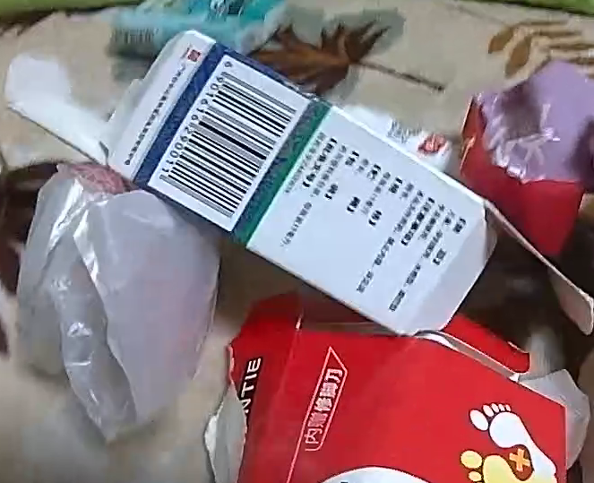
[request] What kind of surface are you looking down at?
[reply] It's a beige cloth-like surface with a brown leaf pattern.
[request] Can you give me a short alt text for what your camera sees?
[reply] Opened boxes and a crumpled plastic bag lie jumbled together on patterned fabric.
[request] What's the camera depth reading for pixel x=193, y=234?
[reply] 0.117m
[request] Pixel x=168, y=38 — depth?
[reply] 0.245m
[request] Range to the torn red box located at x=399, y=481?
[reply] 0.090m
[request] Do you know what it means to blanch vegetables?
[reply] Boil briefly, then cool in ice water.
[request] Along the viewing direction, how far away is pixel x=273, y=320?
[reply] 0.134m
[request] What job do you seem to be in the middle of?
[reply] Possibly clearing up used packaging.
